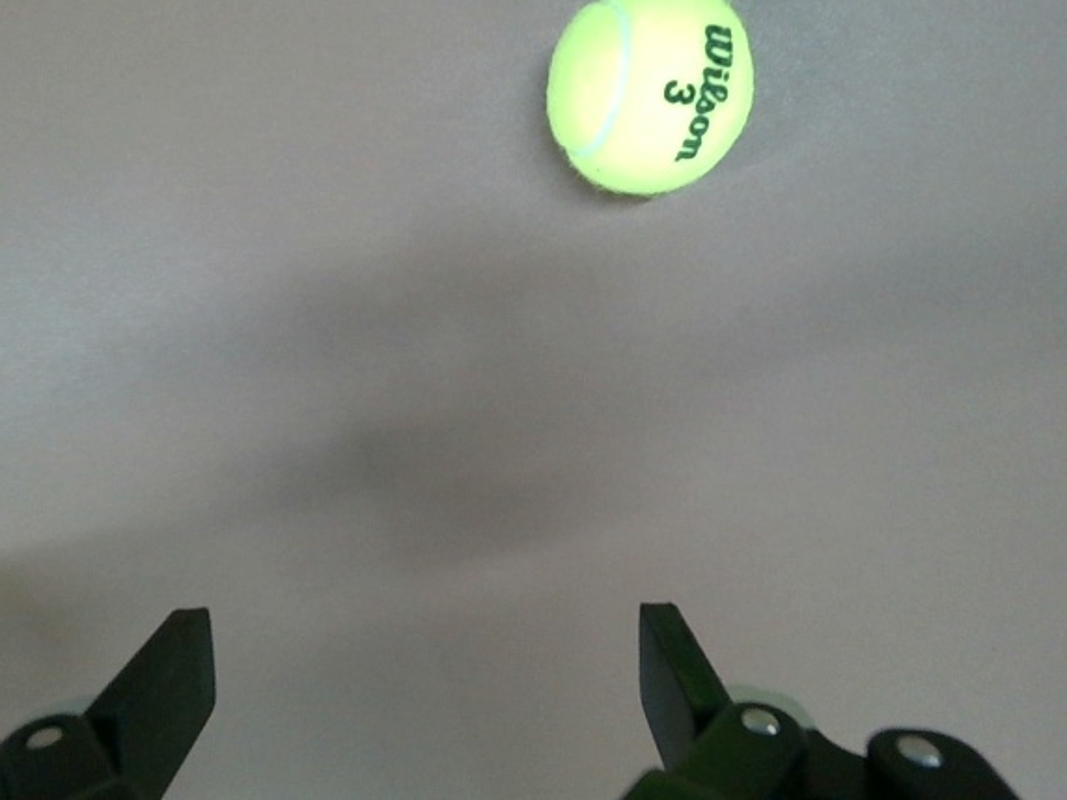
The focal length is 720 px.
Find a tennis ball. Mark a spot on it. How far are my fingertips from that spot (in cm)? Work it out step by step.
Where the fingertips would meet: pixel (426, 618), depth ~ 16.4 cm
Tennis ball: pixel (650, 71), depth ~ 21.5 cm
Ahead = object depth - fingertip depth = 21.5 - 16.4 = 5.1 cm
Right of the fingertips ~ 6.3 cm
Down from the fingertips ~ -14.5 cm
Straight-line distance = sqrt(ahead**2 + right**2 + down**2) = sqrt(5.1**2 + 6.3**2 + (-14.5)**2) = 16.6 cm
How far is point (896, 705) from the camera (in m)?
0.32
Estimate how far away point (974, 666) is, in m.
0.31
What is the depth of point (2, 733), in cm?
38.5
